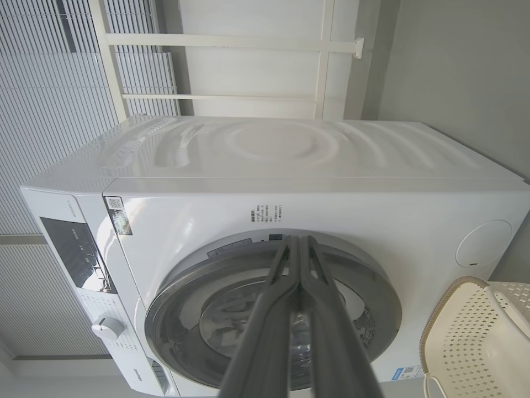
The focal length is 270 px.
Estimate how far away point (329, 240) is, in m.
0.43
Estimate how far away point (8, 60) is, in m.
1.11
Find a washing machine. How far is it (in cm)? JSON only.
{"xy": [168, 208], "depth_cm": 39.5}
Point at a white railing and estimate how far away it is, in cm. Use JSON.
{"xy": [109, 39], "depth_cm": 96.0}
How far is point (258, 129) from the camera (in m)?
0.65
